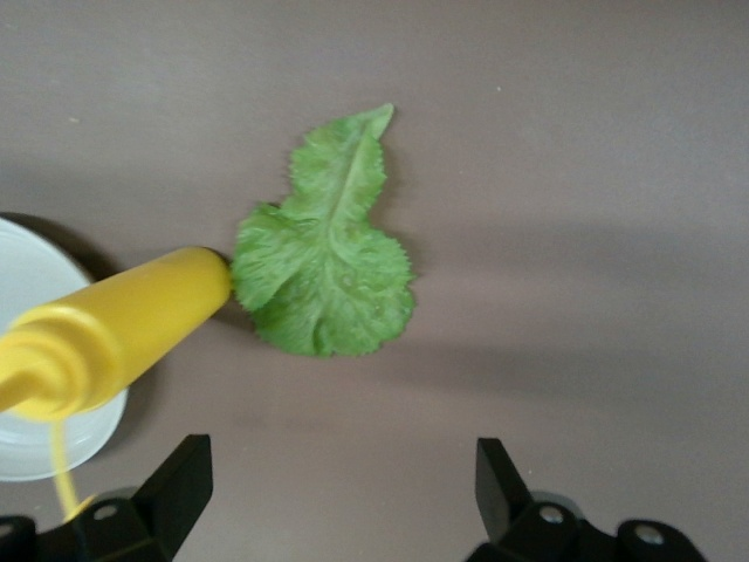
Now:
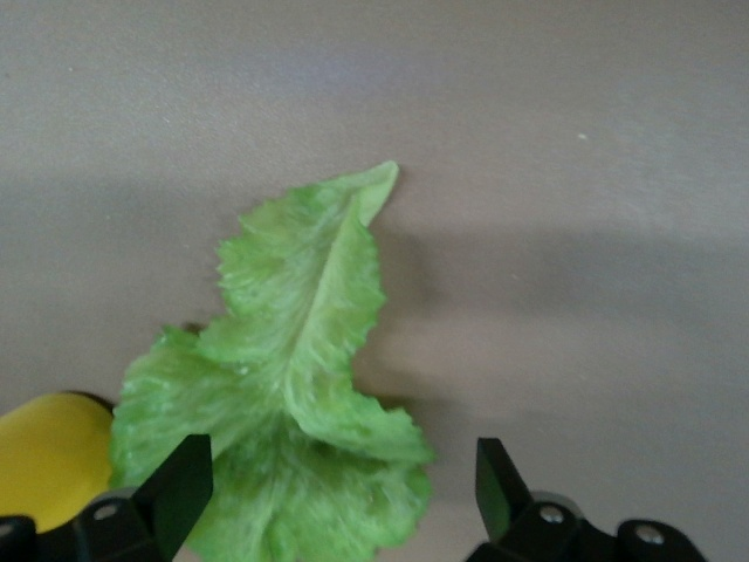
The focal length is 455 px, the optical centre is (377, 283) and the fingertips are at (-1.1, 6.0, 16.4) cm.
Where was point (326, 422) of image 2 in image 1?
[354, 249]
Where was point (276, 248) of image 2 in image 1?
[324, 154]
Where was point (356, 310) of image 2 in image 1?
[370, 186]
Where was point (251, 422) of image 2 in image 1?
[307, 257]
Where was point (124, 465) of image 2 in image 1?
[240, 275]
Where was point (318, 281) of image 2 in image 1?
[348, 174]
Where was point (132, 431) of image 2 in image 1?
[244, 256]
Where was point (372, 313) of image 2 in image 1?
[379, 185]
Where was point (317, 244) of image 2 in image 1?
[347, 153]
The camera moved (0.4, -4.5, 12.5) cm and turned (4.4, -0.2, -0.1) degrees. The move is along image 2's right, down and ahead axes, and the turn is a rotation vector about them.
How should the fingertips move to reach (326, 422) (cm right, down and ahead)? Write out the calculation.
Same point in image 1: (354, 249)
Lens distortion: small
Corrected for the turn = (354, 249) rotated by (-4.4, 0.2, 0.1) degrees = (356, 284)
Disparity in y = 284 − 422 = -138 px
Pixels from centre = 284 − 283 = 1 px
Depth = (focal length × move down − pixels from centre × move ahead) / disparity = (455 × (-4.5) − 1 × 12.5) / (-138) = (-2047.5 − 12.5) / (-138) = -2060 / (-138) = 14.9 cm
Right of the camera = (x − centre x) × depth / focal length = (326 − 377) × 14.9 / 455 = -1.7 cm
Down from the camera = (y − centre y) × depth / focal length = (422 − 283) × 14.9 / 455 = 4.6 cm
Offset = (right, down, depth) − fingertips = (-1.7, 4.6, 14.9) − (-1.1, 6.0, 16.4) = (-0.6, -1.4, -1.5) cm
Between the fingers? maybe
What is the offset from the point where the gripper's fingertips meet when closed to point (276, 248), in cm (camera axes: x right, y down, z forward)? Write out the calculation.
Same point in image 1: (324, 154)
Lens distortion: small
Corrected for the turn = (324, 154) rotated by (-4.4, 0.2, 0.1) degrees = (327, 191)
Disparity in y = 191 − 248 = -57 px
Pixels from centre = 191 − 283 = -92 px
Depth = (focal length × move down − pixels from centre × move ahead) / disparity = (455 × (-4.5) − (-92) × 12.5) / (-57) = (-2047.5 − (-1150)) / (-57) = -897.5 / (-57) = 15.7 cm
Right of the camera = (x − centre x) × depth / focal length = (276 − 377) × 15.7 / 455 = -3.5 cm
Down from the camera = (y − centre y) × depth / focal length = (248 − 283) × 15.7 / 455 = -1.2 cm
Offset = (right, down, depth) − fingertips = (-3.5, -1.2, 15.7) − (-1.1, 6.0, 16.4) = (-2.4, -7.2, -0.7) cm
Between the fingers? no
